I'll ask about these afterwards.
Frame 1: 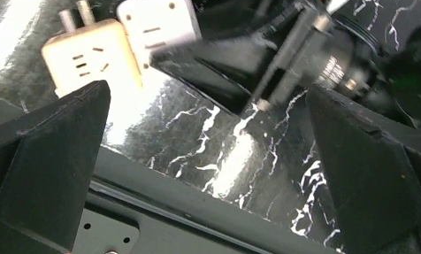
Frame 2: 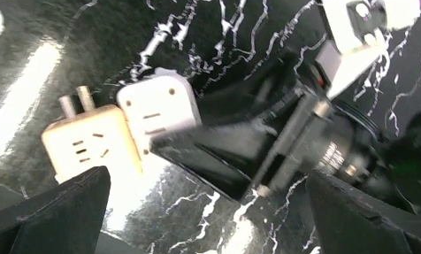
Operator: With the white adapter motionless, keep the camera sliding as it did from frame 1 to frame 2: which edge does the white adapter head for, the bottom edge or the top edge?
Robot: the bottom edge
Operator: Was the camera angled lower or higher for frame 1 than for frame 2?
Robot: lower
